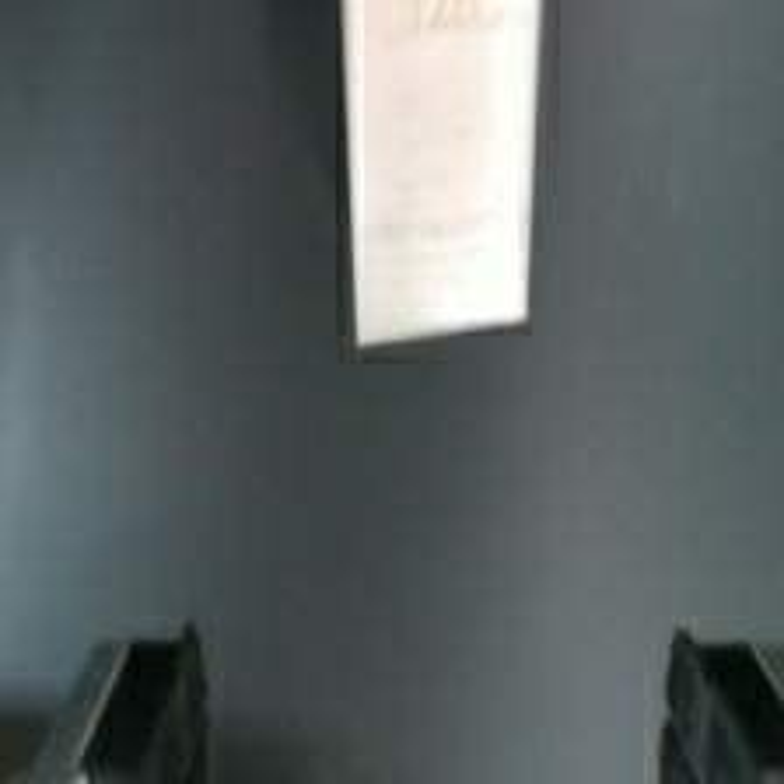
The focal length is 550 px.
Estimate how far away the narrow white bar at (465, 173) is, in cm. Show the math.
Actual size ≈ 3.1 cm
Endpoints: (351, 173), (533, 173)
Size in pixels = 533 − 351 = 182 px
Depth = focal length × actual size / size in pixels = 550 × 3.1 / 182 = 9.4 cm
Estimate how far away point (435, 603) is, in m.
0.15
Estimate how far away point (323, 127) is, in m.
0.12
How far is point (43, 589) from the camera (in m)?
0.14
